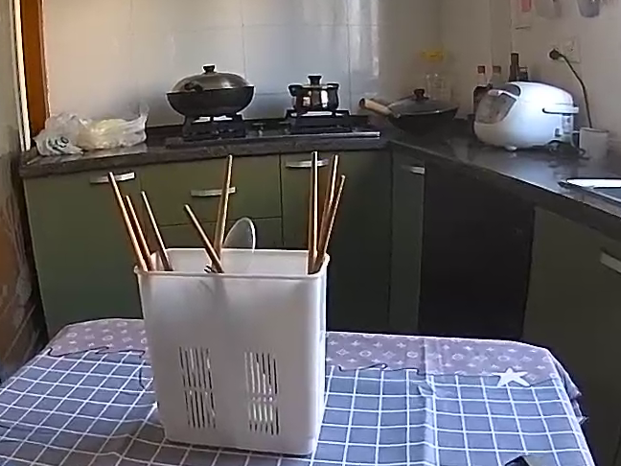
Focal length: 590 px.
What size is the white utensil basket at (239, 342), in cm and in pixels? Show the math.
Physical size ≈ 16.3 cm
Edges: (230, 447), (232, 251)
Apparent size = √((232 − 230)² + (447 − 251)²) = 196 px
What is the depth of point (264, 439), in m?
0.477
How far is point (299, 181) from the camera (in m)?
1.976
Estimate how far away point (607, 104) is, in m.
1.505
